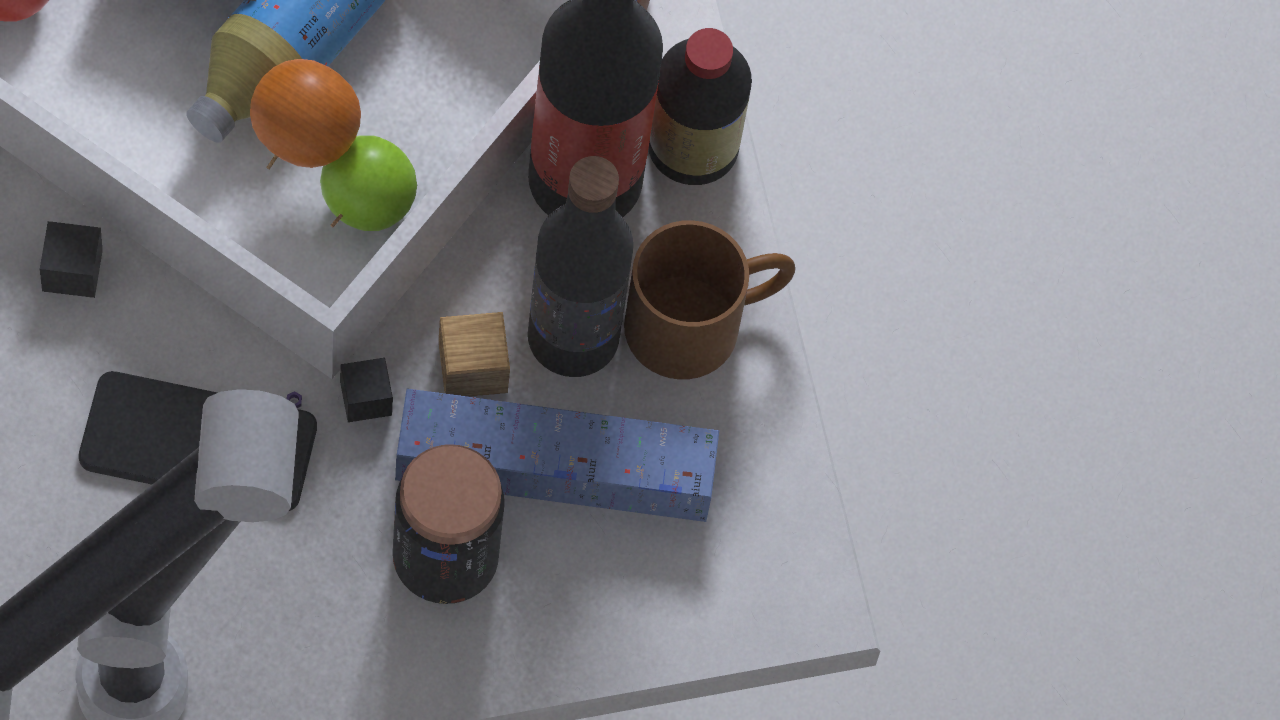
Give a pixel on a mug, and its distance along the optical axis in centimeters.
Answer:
(693, 297), 311.5 centimeters

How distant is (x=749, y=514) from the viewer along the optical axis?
3.060 meters

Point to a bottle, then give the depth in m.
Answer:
(267, 47), 3.093 m

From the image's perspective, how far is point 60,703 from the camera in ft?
9.766

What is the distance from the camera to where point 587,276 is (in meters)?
2.958

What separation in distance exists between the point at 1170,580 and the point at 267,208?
1.070 m

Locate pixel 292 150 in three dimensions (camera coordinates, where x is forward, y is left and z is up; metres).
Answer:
(3.043, 0.222, 0.134)

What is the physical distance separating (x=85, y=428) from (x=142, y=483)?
51 millimetres

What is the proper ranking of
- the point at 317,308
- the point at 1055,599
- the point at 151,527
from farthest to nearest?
the point at 1055,599 → the point at 317,308 → the point at 151,527

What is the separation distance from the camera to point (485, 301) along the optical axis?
3109mm

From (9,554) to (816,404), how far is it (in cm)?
52.8

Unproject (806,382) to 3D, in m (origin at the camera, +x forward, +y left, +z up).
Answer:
(3.101, -0.108, -0.015)

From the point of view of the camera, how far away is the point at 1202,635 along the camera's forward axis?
388.3cm

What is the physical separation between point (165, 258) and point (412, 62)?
0.218m

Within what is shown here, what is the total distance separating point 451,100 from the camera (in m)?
3.163

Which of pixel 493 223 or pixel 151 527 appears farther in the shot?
pixel 493 223

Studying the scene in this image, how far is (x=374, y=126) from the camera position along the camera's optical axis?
315.2 cm

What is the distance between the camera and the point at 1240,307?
400.7 cm

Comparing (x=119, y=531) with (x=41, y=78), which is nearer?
(x=119, y=531)
